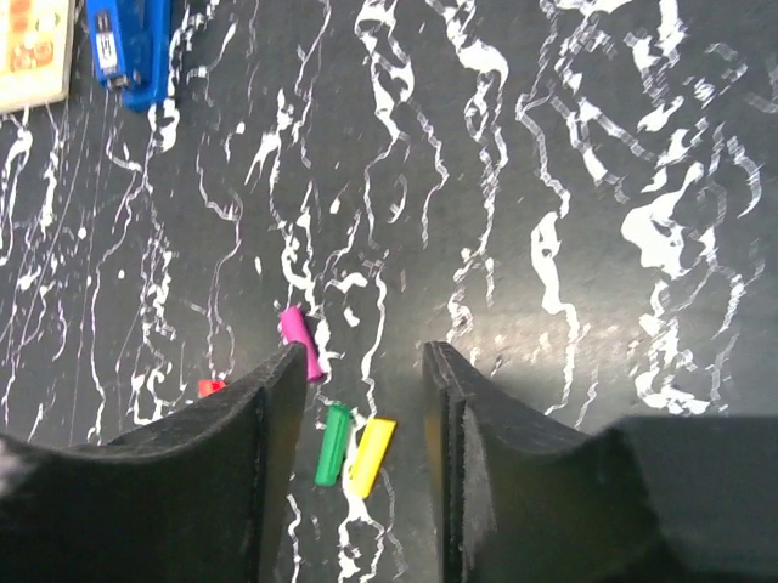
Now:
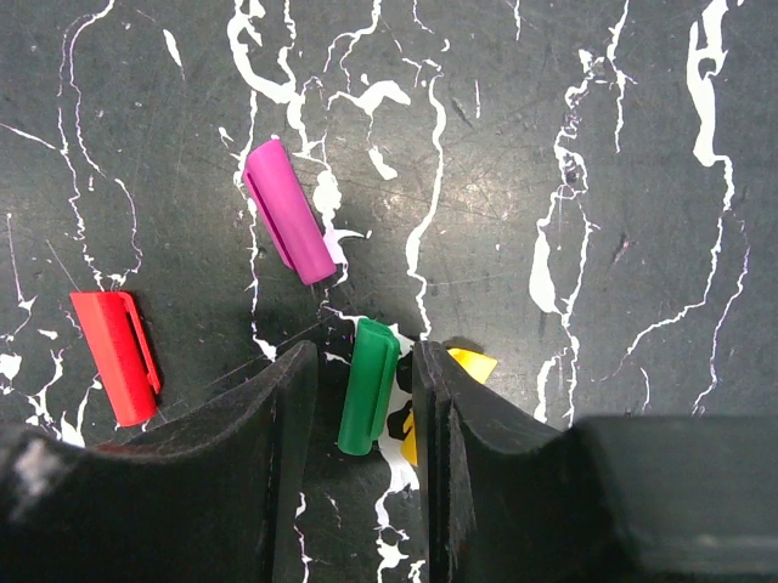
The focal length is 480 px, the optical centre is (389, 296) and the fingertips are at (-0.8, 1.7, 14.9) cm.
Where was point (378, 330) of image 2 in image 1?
[340, 406]
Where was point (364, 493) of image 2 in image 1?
[332, 518]
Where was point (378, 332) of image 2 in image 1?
[340, 406]
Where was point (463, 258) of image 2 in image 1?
[394, 369]
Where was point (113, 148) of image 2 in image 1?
[228, 313]
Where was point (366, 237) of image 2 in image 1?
[341, 358]
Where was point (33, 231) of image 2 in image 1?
[191, 352]
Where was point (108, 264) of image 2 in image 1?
[219, 367]
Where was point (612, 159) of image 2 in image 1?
[486, 311]
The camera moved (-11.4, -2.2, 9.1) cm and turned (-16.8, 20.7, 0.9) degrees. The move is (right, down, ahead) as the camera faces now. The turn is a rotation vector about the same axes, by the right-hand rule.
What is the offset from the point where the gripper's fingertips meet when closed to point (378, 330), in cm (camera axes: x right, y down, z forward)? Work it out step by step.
Same point in image 1: (340, 406)
Lens distortion: small
Without the rotation = (340, 406) rotated by (16.8, -20.7, -0.9) degrees = (153, 268)
Disparity in x = 153 − 378 = -225 px
Pixels from centre = 153 − 389 = -236 px
Depth = (focal length × move right − pixels from centre × move ahead) / disparity = (480 × (-11.4) − (-236) × 9.1) / (-225) = (-5472 − (-2147.6)) / (-225) = -3324.4 / (-225) = 14.8 cm
Right of the camera = (x − centre x) × depth / focal length = (378 − 389) × 14.8 / 480 = -0.3 cm
Down from the camera = (y − centre y) × depth / focal length = (330 − 296) × 14.8 / 480 = 1.0 cm
Offset = (right, down, depth) − fingertips = (-0.3, 1.0, 14.8) − (-0.8, 1.7, 14.9) = (0.5, -0.7, -0.1) cm
Between the fingers? yes
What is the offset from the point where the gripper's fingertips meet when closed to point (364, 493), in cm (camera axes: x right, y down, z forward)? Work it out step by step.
Same point in image 1: (332, 518)
Lens distortion: small
Without the rotation = (332, 518) rotated by (16.8, -20.7, -0.9) degrees = (156, 379)
Disparity in x = 156 − 364 = -208 px
Pixels from centre = 156 − 389 = -233 px
Depth = (focal length × move right − pixels from centre × move ahead) / disparity = (480 × (-11.4) − (-233) × 9.1) / (-208) = (-5472 − (-2120.3)) / (-208) = -3351.7 / (-208) = 16.1 cm
Right of the camera = (x − centre x) × depth / focal length = (364 − 389) × 16.1 / 480 = -0.8 cm
Down from the camera = (y − centre y) × depth / focal length = (493 − 296) × 16.1 / 480 = 6.6 cm
Offset = (right, down, depth) − fingertips = (-0.8, 6.6, 16.1) − (-0.8, 1.7, 14.9) = (0.0, 4.9, 1.2) cm
Between the fingers? no
